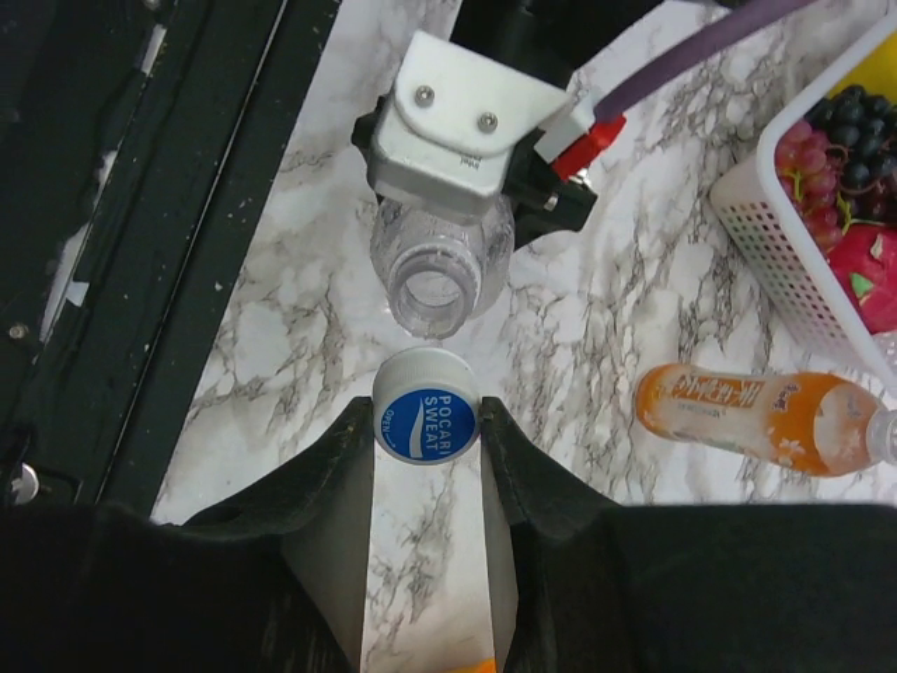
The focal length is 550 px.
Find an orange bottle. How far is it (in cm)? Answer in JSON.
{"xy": [815, 424], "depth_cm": 31.4}
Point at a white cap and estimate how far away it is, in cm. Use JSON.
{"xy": [425, 386], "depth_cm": 13.8}
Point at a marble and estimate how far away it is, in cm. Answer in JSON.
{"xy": [642, 290], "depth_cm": 48.7}
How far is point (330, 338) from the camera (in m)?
0.410
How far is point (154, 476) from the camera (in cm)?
37.8
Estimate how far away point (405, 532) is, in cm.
42.7
